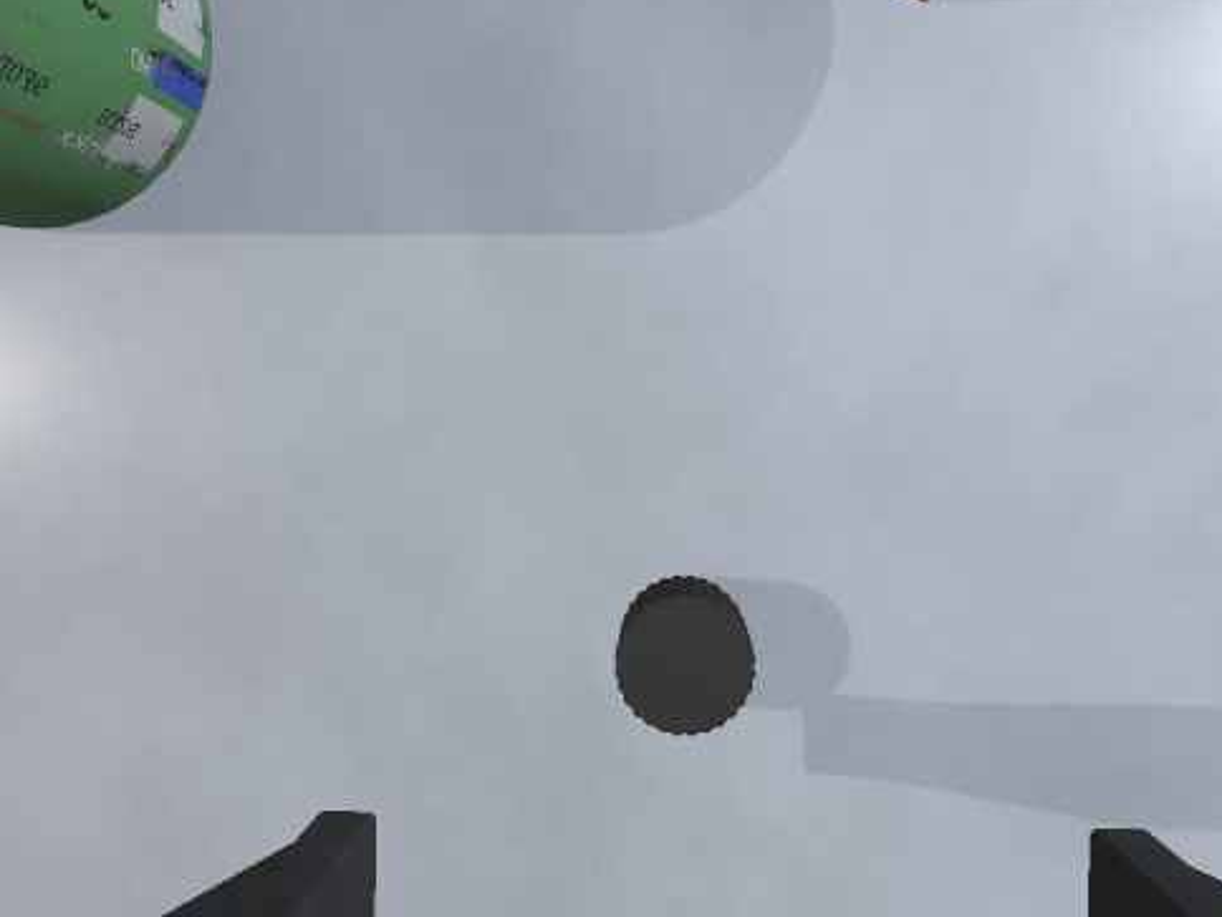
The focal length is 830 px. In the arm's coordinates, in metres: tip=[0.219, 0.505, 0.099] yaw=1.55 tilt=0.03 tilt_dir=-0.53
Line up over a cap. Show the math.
Cap: at (685, 655)
Where the gripper would land: (707, 703)
Error right in the image ≈ -0.005 m
Error up in the image ≈ 0.016 m
Image right, in the arm's axes = (cos(yaw), sin(yaw)) = (cos(1.55), sin(1.55)) = (0.021, 1.000)
Image up, in the arm's axes = (-sin(yaw), cos(yaw)) = (-1.000, 0.021)
Move = error right × image right + error up × image up = -0.005 × (0.021, 1.000) + 0.016 × (-1.000, 0.021) = (-0.016, -0.005) m
New position = tip + move = (0.219, 0.505) + (-0.016, -0.005) = (0.203, 0.500) m
Length of the move = √((-0.016)² + (-0.005)²) = 0.017 m
Lined up before the move (within 0.02 m)? 0.017 < 0.02, so yes
